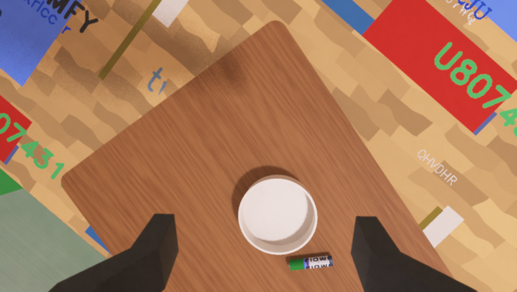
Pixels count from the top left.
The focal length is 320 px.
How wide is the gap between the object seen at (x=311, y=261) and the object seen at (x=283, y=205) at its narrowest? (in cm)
1.6

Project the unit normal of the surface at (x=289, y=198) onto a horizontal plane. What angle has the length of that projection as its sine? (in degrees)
0

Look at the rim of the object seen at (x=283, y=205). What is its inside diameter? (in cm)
7.3

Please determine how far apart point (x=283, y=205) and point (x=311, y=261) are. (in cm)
6.4

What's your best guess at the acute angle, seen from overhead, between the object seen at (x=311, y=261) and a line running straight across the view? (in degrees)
9

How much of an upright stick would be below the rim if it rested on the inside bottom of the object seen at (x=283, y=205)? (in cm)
1.6

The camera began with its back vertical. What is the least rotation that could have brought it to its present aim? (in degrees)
81

